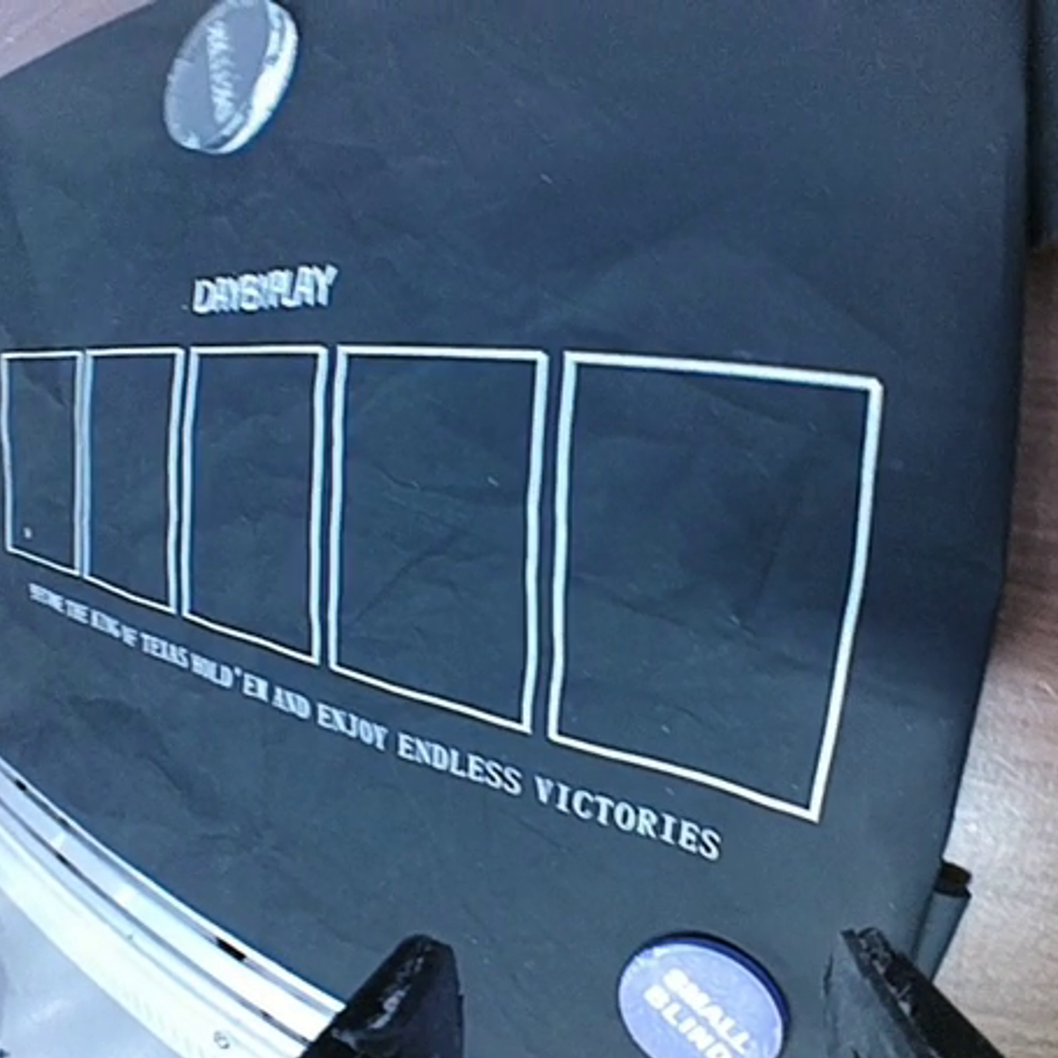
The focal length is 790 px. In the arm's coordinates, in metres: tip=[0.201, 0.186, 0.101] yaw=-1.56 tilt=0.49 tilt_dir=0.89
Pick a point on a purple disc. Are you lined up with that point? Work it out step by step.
Purple disc: pixel (703, 1010)
Where the gripper would land: (785, 762)
Offset right in the picture ≈ -0.018 m
Offset up in the picture ≈ -0.074 m
Picture right, in the arm's axes = (cos(yaw), sin(yaw)) = (cos(-1.56), sin(-1.56)) = (0.011, -1.000)
Picture up, in the arm's axes = (-sin(yaw), cos(yaw)) = (1.000, 0.011)
Move = offset right × picture right + offset up × picture up = -0.018 × (0.011, -1.000) + (-0.074) × (1.000, 0.011) = (-0.074, 0.017) m
Target = tip + move = (0.201, 0.186) + (-0.074, 0.017) = (0.127, 0.203) m
Distance to move = √((-0.074)² + 0.017²) = 0.076 m
Lined up (within 0.02 m)? 0.076 ≥ 0.02, so no
